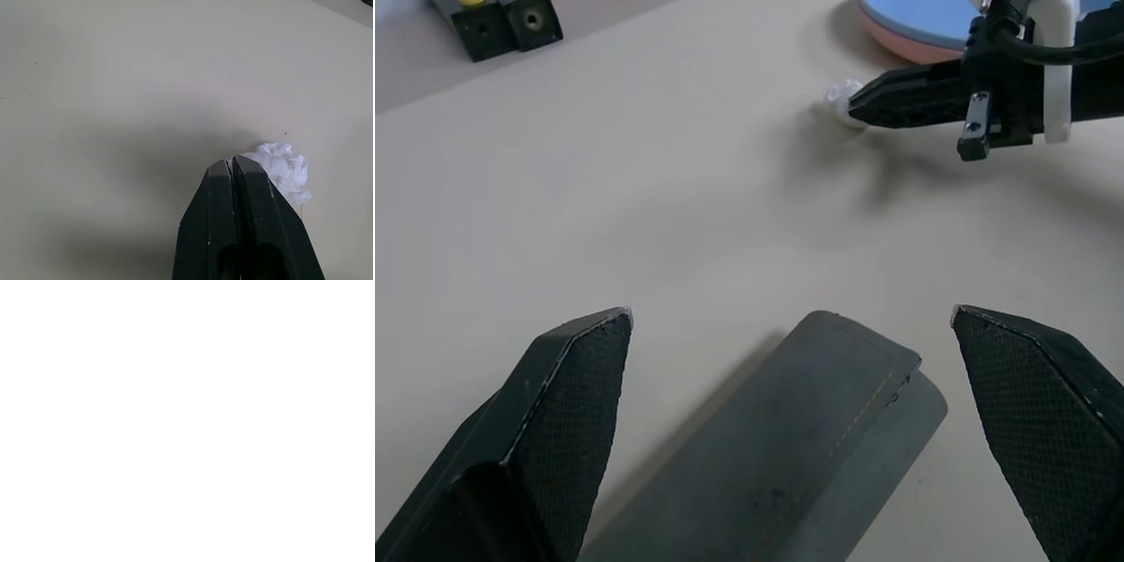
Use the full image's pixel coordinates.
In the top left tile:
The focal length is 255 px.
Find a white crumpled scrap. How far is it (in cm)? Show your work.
Pixel: (284, 171)
Edges: (261, 144), (312, 196)
Size in pixels = √((312 − 261)² + (196 − 144)²) = 73 px
Real size ≈ 3.4 cm
Depth = focal length × real size / size in pixels = 255 × 3.4 / 73 = 11.9 cm
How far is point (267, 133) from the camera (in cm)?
14.2
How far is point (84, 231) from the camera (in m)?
0.09
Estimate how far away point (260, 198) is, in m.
0.07
